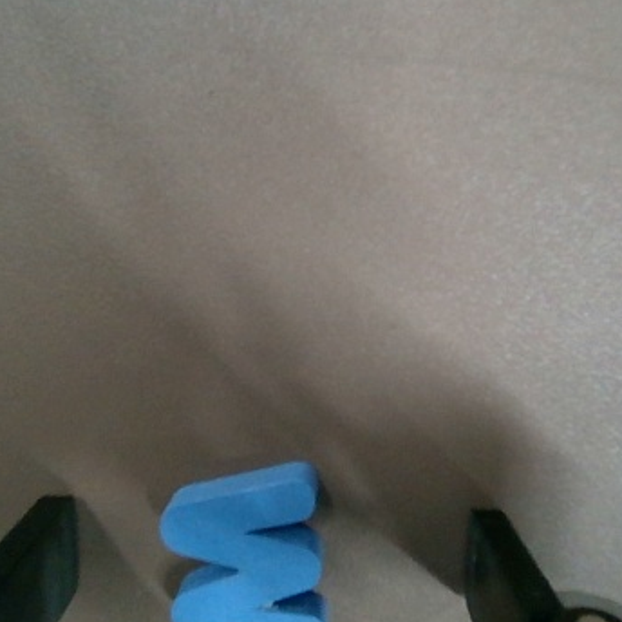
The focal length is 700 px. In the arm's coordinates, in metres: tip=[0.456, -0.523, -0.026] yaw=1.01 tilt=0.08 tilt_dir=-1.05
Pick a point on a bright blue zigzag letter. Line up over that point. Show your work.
Bright blue zigzag letter: pixel (241, 525)
Where the gripper would land: (272, 540)
Error right in the image ~ -0.003 m
Error up in the image ~ 0.018 m
Image right, in the arm's axes = (cos(yaw), sin(yaw)) = (cos(1.01), sin(1.01)) = (0.532, 0.847)
Image up, in the arm's axes = (-sin(yaw), cos(yaw)) = (-0.847, 0.532)
Move = error right * image right + error up * image up = -0.003 * (0.532, 0.847) + 0.018 * (-0.847, 0.532) = (-0.017, 0.007) m
Target = tip + move = (0.456, -0.523) + (-0.017, 0.007) = (0.439, -0.516) m
Distance to move = sqrt((-0.017)**2 + 0.007**2) = 0.018 m
Lined up before the move (within 0.02 m)? 0.018 < 0.02, so yes
